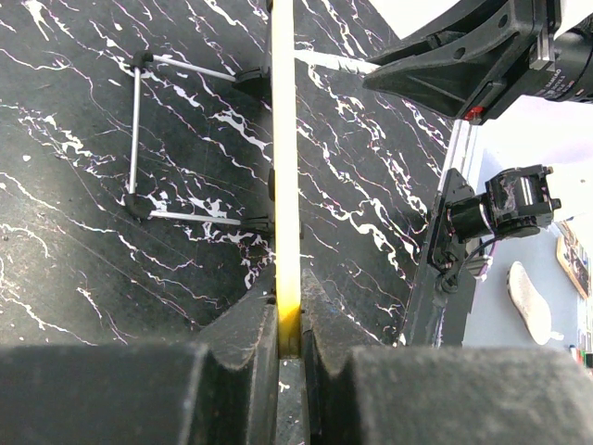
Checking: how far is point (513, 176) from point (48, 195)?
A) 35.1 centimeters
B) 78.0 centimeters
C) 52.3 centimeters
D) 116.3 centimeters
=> C) 52.3 centimeters
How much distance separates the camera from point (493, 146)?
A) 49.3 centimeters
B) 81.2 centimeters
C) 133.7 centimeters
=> B) 81.2 centimeters
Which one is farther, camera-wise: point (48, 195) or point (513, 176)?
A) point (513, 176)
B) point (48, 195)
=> A) point (513, 176)
